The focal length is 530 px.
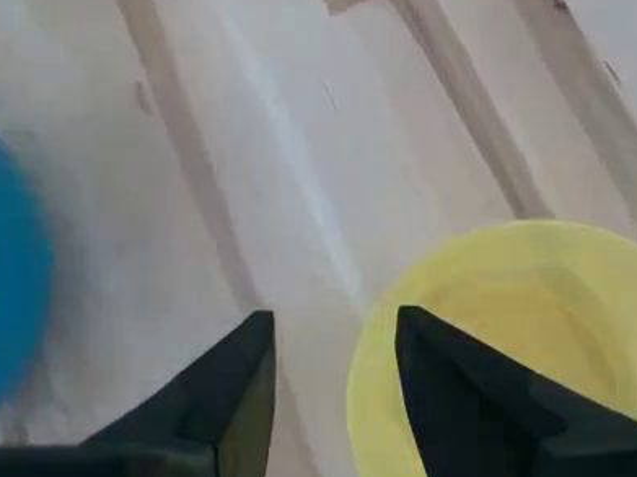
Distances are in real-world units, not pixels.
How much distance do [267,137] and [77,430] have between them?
0.155m

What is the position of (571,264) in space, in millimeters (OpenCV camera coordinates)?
(98, 10, 209)

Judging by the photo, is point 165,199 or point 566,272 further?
point 165,199

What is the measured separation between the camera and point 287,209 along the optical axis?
0.747 feet

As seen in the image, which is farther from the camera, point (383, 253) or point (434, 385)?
point (383, 253)

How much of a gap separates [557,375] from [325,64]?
160 mm

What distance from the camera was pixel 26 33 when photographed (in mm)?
257

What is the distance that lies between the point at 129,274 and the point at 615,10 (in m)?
0.234

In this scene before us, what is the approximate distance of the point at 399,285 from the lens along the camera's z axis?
0.217 meters

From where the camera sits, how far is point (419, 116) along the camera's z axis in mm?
226

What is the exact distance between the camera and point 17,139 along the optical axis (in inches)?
9.83

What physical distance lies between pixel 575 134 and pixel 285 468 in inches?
7.06

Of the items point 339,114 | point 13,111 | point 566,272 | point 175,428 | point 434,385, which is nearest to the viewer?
point 175,428

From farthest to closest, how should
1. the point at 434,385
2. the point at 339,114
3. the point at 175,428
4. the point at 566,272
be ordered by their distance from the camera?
the point at 339,114 → the point at 566,272 → the point at 434,385 → the point at 175,428

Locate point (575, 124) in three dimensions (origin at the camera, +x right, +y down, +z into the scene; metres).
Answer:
(0.104, -0.046, 0.217)

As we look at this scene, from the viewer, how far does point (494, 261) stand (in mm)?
213

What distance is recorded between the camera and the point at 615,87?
0.217 metres

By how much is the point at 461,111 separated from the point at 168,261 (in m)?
0.142

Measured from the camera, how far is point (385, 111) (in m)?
0.228

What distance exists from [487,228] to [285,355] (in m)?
0.098

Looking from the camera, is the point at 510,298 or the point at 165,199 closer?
the point at 510,298

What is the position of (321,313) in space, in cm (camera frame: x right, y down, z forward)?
(0.1, 3.1, 22.0)

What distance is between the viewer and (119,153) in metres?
0.242
